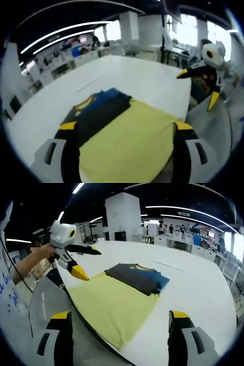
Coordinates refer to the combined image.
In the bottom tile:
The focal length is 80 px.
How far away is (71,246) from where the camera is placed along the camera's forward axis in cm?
24.1

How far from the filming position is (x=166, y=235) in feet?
8.050

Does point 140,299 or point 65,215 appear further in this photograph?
point 65,215

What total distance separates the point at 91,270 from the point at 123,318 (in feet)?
1.361

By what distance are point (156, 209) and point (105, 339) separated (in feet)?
22.548

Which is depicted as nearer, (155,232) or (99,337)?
(99,337)

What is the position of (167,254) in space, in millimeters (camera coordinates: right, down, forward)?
(450, -203, 735)

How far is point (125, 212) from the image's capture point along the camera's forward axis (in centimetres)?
237.4

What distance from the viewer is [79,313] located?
276 millimetres

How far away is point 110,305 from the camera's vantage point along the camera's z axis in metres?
0.291

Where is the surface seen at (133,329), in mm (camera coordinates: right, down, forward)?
(34, 158, 204)

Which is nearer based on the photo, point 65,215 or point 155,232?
point 155,232

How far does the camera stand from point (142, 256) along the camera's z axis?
27.94 inches

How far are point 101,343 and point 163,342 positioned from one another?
17.8 cm

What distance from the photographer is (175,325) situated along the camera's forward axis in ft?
0.209

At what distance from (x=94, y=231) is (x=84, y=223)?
1002 millimetres

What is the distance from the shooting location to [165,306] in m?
0.261

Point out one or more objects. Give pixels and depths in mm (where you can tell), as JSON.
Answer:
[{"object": "white tabletop", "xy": [201, 287]}, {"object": "yellow template", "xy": [113, 303], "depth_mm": 301}, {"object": "folded dark garment", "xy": [135, 277], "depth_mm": 428}]
